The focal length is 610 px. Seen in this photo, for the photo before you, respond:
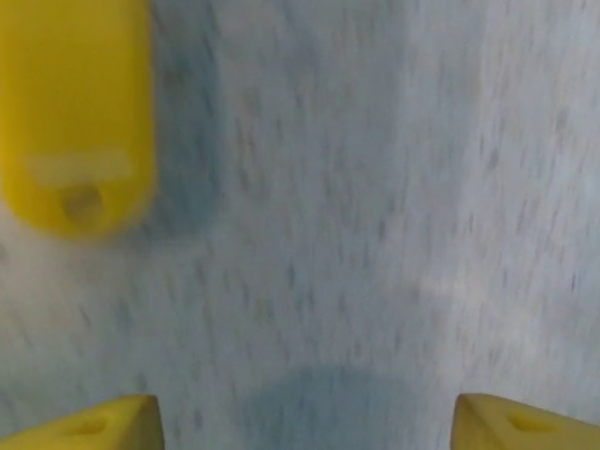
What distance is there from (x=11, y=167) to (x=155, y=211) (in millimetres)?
27

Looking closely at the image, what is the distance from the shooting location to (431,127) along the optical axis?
0.140 meters

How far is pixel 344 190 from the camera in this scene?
0.427 ft

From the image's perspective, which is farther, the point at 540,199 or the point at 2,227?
the point at 540,199

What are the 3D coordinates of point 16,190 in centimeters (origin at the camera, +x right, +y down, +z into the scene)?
(-3.9, -0.5, 8.2)

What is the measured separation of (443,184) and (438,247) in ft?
0.067

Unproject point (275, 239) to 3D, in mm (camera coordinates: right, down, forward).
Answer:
(-5, 3, 124)

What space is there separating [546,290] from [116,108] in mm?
186

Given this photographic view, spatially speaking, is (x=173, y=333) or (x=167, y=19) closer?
(x=167, y=19)

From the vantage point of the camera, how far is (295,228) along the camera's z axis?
12.6cm

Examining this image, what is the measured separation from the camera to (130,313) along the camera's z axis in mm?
109

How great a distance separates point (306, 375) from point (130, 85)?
92mm

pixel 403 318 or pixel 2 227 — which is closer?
pixel 2 227

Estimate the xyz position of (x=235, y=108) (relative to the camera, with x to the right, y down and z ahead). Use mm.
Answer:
(-11, -20, 103)

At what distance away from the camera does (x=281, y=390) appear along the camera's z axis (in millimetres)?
147

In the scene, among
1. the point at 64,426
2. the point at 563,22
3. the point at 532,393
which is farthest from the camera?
the point at 532,393

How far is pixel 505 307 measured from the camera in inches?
8.14

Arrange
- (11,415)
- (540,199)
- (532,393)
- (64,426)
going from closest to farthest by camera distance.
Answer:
(64,426)
(11,415)
(540,199)
(532,393)

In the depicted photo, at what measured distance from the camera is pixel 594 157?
20.1 centimetres

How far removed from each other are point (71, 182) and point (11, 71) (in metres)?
0.017

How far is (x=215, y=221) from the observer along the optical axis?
0.366ft

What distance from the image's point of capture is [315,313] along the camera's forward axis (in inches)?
5.61

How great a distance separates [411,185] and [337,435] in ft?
0.251
